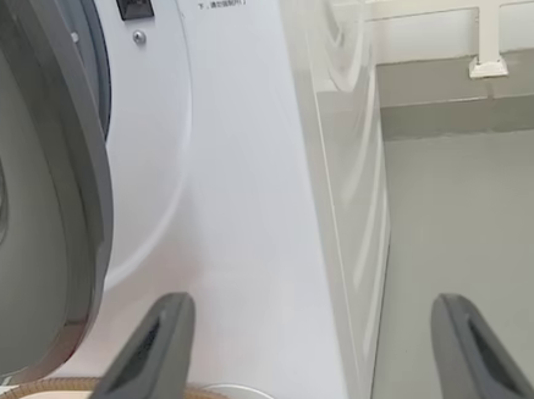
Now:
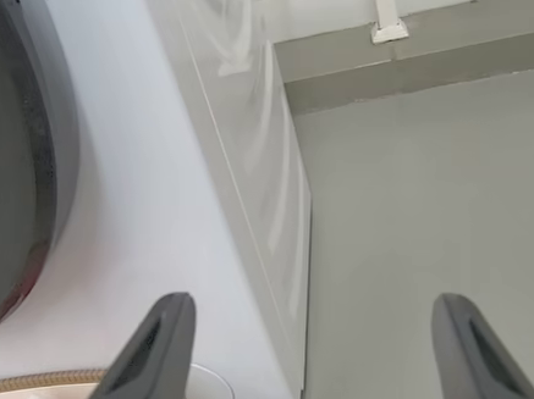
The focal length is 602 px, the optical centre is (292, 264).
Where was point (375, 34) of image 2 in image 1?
[473, 69]
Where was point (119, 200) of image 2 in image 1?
[218, 222]
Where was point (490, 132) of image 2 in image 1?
out of view
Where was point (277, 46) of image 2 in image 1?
[377, 71]
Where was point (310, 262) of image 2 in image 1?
[383, 297]
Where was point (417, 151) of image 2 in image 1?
[504, 195]
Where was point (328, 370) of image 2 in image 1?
out of view
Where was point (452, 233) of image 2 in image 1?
out of view
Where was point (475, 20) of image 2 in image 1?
out of view
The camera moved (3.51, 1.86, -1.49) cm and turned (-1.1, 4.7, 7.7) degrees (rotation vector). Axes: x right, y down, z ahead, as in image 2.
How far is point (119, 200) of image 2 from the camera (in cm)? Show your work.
In image 1: (218, 222)
Lens distortion: small
Corrected for the turn = (218, 222) rotated by (1.1, -4.7, -7.7) degrees = (161, 224)
Disparity in x = 161 - 119 = 42 px
Pixels from centre = 161 - 292 = -131 px
Depth = (focal length × move right - pixels from centre × move ahead) / disparity = (602 × 3.51 - (-131) × (-1.49)) / 42 = (2113.02 - 195.19) / 42 = 1917.83 / 42 = 45.7 cm
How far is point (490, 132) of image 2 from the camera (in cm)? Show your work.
In image 1: out of view, so can't triangulate
Depth by eye ≈ 102.8 cm
